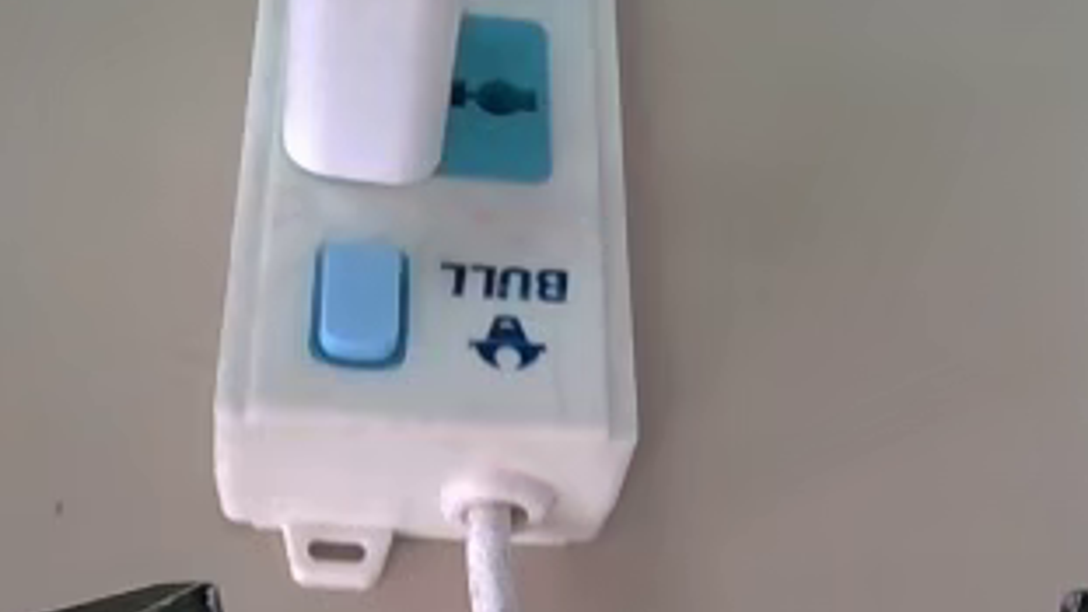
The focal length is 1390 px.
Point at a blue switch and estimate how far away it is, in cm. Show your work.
Position in the image: (358, 302)
Endpoints: (312, 303), (403, 307)
Span in pixels = sqrt((403 - 312)^2 + (307 - 303)^2) = 91 px
Physical span ≈ 1.2 cm
Depth = focal length * physical span / span in pixels = 1390 * 1.2 / 91 = 18.3 cm
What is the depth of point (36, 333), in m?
0.223
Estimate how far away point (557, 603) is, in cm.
22.1
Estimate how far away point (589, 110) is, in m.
0.210
